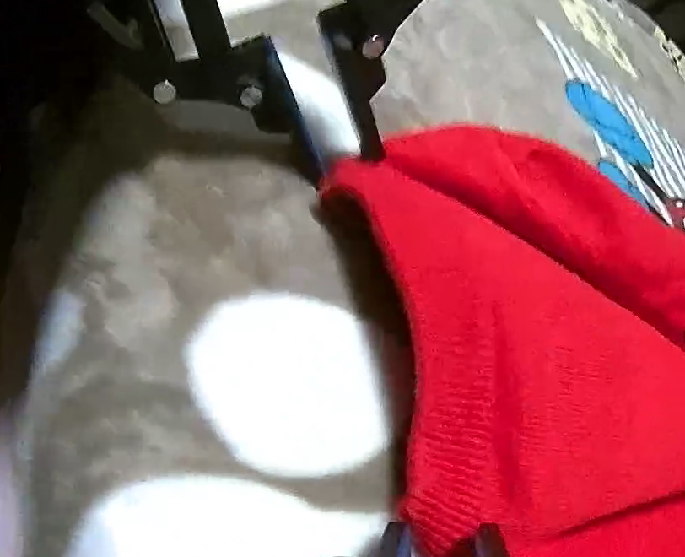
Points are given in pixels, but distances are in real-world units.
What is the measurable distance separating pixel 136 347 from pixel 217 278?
0.03 metres

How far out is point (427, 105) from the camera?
27.4cm

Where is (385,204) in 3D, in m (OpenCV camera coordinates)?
(0.013, -0.024, 0.201)

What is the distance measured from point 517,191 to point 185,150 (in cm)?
12.4

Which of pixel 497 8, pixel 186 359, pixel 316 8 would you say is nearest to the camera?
pixel 186 359

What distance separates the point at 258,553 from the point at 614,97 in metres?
0.49

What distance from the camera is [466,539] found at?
14.7 cm

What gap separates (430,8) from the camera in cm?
33.9

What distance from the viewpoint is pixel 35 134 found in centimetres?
16.7

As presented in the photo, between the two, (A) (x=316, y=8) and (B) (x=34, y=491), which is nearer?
(B) (x=34, y=491)

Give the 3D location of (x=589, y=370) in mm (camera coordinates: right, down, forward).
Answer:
(80, 29, 191)

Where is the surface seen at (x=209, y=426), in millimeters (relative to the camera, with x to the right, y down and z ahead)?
(-33, 35, 148)

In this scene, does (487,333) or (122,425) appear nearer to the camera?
(122,425)

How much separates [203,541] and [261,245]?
0.09 m

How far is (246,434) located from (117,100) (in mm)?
114

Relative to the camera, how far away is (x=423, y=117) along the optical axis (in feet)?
0.87

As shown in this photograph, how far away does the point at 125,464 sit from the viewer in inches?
5.21

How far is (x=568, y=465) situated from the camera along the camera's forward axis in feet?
0.56

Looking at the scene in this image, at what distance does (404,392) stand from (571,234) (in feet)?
0.35

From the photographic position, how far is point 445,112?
28.0 cm

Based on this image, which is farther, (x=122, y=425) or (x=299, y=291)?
(x=299, y=291)

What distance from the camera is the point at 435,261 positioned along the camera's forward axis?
0.19 metres

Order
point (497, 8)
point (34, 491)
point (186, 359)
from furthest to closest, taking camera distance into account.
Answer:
point (497, 8)
point (186, 359)
point (34, 491)
